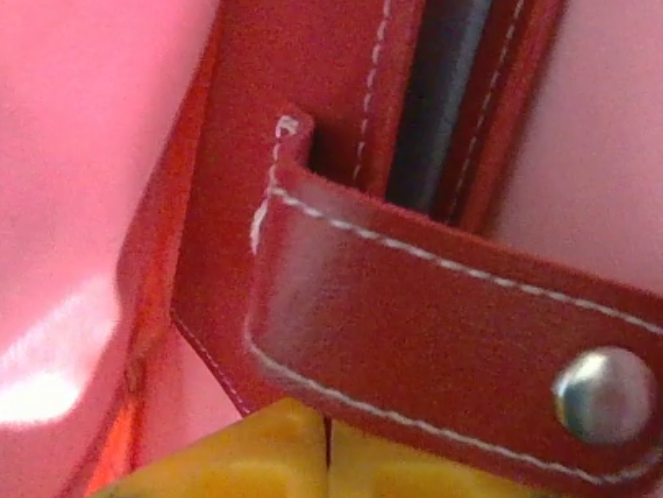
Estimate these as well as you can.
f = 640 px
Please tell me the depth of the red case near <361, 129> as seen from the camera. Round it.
8 cm
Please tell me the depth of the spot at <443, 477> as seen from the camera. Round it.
7 cm
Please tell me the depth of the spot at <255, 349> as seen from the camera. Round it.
7 cm
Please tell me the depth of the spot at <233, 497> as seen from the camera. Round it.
7 cm
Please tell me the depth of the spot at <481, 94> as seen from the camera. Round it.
8 cm
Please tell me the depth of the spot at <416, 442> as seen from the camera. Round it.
6 cm
